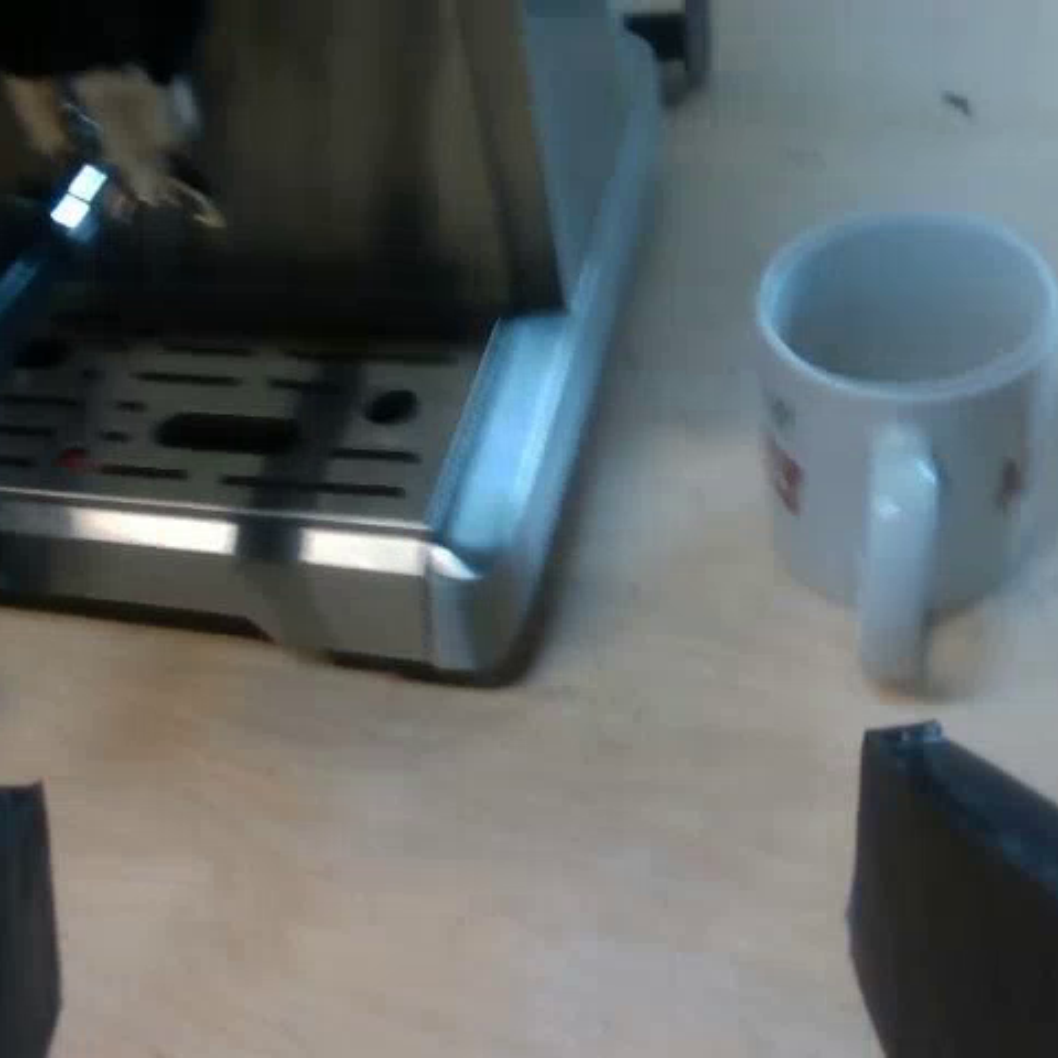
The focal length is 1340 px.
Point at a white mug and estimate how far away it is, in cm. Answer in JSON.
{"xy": [900, 419], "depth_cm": 36.8}
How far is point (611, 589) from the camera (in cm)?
46.2
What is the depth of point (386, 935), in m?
0.395
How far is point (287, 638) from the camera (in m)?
0.454
